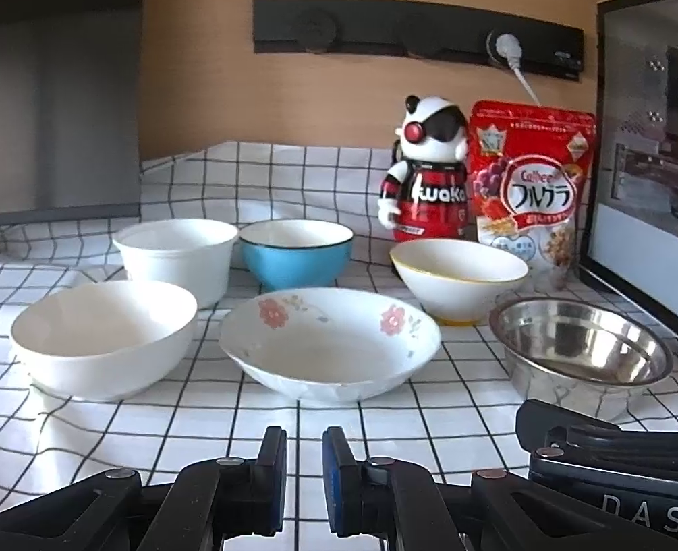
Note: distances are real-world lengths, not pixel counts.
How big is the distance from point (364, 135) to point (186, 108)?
269mm

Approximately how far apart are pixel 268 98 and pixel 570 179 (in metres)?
0.453

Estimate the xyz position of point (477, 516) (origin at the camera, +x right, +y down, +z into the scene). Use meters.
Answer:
(0.028, 0.046, 0.088)

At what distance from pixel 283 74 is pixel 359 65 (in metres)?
0.112

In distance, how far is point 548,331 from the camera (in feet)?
1.472

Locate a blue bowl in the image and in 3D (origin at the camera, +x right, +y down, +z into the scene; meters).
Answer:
(295, 260), at (-0.048, -0.017, 0.561)

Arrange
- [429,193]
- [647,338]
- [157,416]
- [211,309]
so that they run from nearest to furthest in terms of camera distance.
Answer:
[157,416] → [647,338] → [211,309] → [429,193]

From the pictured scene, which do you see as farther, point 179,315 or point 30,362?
point 179,315

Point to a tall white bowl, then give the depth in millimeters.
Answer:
(176, 258), 517 millimeters

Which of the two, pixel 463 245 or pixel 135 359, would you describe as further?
pixel 463 245

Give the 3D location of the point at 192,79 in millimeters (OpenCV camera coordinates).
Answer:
(-212, -296, 690)

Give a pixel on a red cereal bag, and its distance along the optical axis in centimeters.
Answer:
(533, 189), 64.5 centimeters

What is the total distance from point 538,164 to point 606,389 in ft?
1.306

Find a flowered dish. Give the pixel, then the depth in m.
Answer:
(328, 341), 0.488 m

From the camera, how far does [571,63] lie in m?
0.684

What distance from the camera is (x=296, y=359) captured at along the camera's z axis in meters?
0.455

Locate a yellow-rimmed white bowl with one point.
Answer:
(460,277)

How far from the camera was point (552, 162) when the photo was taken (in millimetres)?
648

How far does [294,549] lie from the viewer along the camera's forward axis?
0.819 ft

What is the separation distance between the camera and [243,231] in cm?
63.2

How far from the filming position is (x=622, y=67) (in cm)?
58.0

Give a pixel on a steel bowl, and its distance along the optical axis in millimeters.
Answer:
(579, 353), 446 millimeters

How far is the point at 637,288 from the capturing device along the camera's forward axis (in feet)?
1.896
